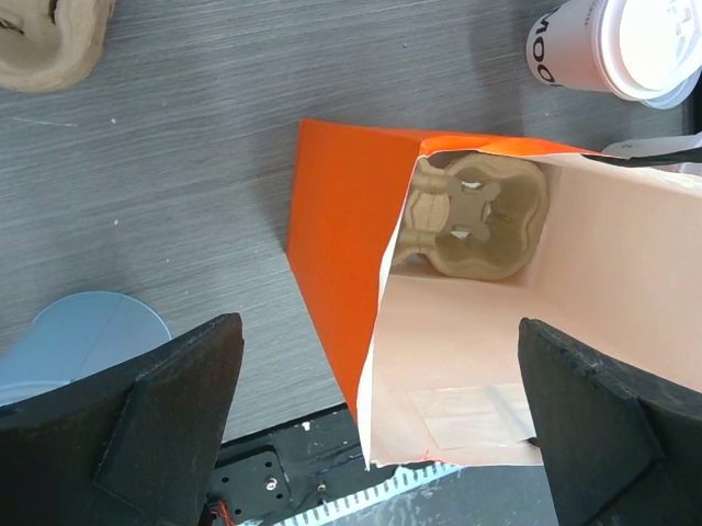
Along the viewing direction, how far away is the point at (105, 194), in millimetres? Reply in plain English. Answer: Relative to the camera, the point at (105, 194) sits at a depth of 361 mm.
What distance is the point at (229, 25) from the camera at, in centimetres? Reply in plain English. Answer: Looking through the camera, the point at (229, 25) is about 34.7 cm away.
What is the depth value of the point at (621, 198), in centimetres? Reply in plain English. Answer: Along the camera's viewing axis, the point at (621, 198) is 29.2 cm out.
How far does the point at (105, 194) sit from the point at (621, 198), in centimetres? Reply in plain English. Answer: The segment joining the point at (621, 198) and the point at (105, 194) has a length of 36.0 cm.
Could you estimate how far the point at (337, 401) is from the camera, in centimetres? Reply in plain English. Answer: From where the picture was taken, the point at (337, 401) is about 46.0 cm away.
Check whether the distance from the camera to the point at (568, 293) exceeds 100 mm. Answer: yes
